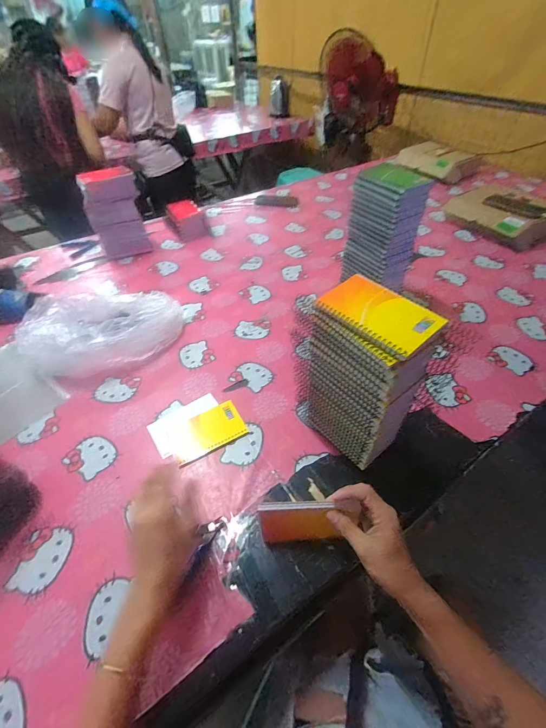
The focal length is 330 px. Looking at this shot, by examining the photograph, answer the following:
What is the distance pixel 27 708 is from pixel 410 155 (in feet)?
6.355

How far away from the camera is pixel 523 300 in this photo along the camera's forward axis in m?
0.837

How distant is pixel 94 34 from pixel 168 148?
59.5cm

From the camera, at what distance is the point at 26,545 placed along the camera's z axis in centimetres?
47.1

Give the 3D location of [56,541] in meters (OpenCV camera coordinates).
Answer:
(-0.313, 0.257, 0.475)

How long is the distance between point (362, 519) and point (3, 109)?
6.950 ft

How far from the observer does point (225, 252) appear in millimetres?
1054

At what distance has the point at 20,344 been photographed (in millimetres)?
671

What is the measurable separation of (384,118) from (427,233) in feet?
4.382

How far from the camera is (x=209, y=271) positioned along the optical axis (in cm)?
97.5

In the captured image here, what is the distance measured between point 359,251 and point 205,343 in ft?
1.387

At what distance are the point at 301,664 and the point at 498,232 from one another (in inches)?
48.67

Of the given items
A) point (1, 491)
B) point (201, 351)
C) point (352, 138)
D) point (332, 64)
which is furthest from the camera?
point (352, 138)

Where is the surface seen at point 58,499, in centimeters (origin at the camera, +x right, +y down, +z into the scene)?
(-33.8, 21.2, 51.5)

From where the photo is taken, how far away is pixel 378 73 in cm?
180.3

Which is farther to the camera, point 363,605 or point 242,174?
point 242,174

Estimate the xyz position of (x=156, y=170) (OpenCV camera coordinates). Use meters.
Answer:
(-0.628, -1.046, 1.769)

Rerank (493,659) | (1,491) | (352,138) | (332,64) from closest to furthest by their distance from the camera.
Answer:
(493,659) → (1,491) → (332,64) → (352,138)

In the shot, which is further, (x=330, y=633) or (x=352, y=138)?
(x=352, y=138)

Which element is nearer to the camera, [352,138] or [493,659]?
[493,659]

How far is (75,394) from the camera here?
26.27 inches

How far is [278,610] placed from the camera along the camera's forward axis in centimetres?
41.6

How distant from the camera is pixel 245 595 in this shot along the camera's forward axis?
42.5 centimetres
